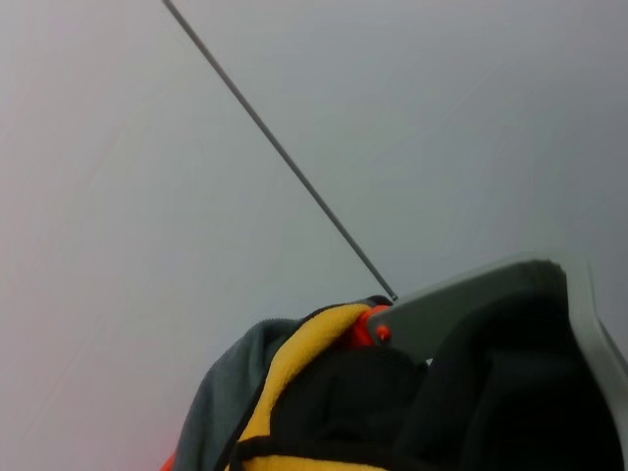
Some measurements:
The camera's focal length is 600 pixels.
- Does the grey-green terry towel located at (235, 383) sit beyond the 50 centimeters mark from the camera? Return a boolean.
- False
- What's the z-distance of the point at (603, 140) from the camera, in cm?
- 52.6 centimeters
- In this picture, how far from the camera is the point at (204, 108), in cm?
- 43.0 centimeters
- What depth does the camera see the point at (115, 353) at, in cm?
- 39.5 centimeters
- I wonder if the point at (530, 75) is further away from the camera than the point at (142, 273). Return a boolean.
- True
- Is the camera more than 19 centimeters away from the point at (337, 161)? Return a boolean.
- True
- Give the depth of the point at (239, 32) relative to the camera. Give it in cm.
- 43.5 centimeters
